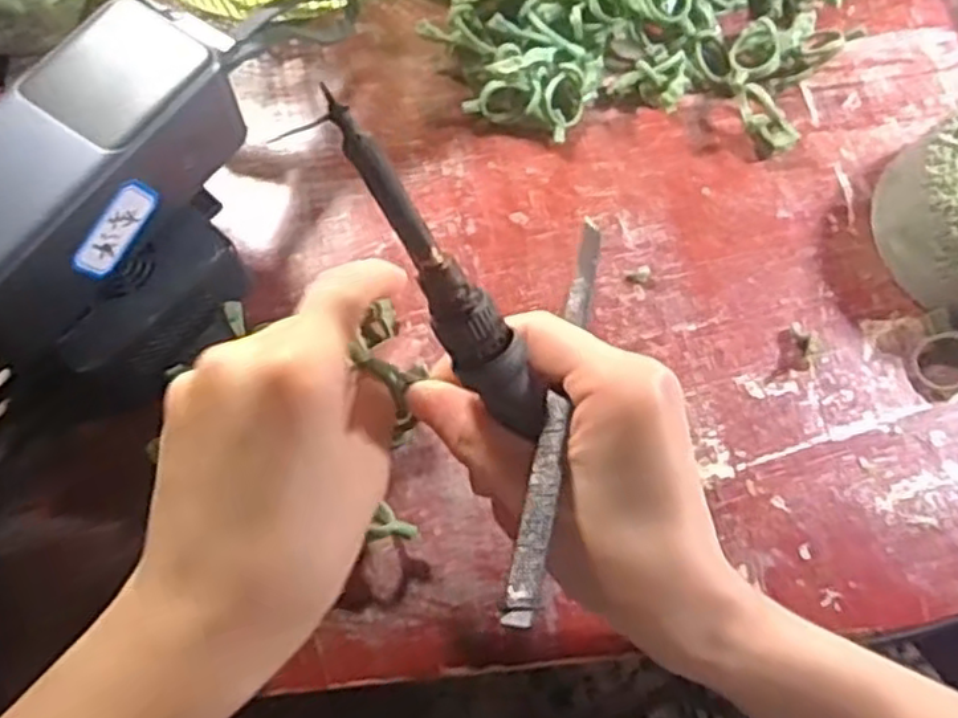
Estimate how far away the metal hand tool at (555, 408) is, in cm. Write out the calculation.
Edges: (596, 227), (516, 630)
Actual size across the view: about 12.9 cm
Apparent size = sqrt((596 - 516)^2 + (630 - 227)^2) = 411 px
Focal length: about 860 px
Distance from the camera = focal length * actual size / apparent size = 860 * 12.9 / 411 = 27.0 cm
